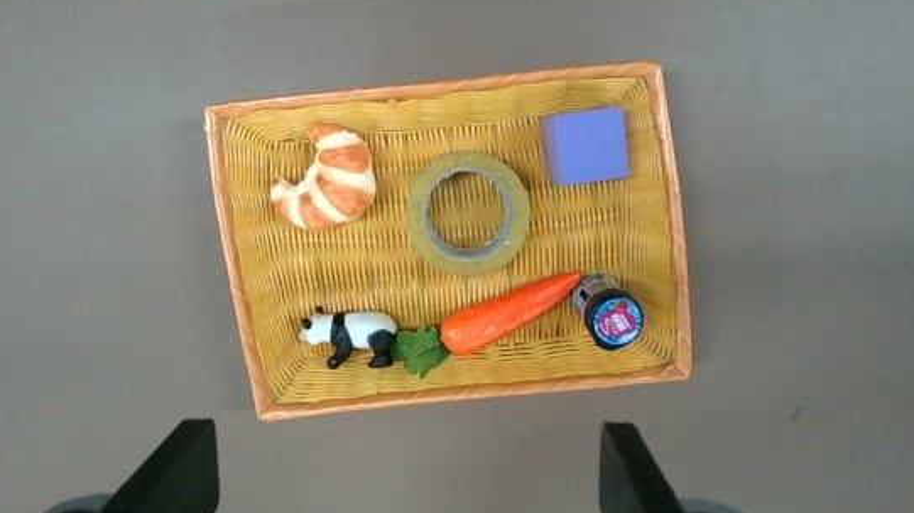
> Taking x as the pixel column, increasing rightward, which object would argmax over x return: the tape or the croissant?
the tape
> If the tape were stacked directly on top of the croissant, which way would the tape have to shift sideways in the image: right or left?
left
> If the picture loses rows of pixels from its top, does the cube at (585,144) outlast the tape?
no
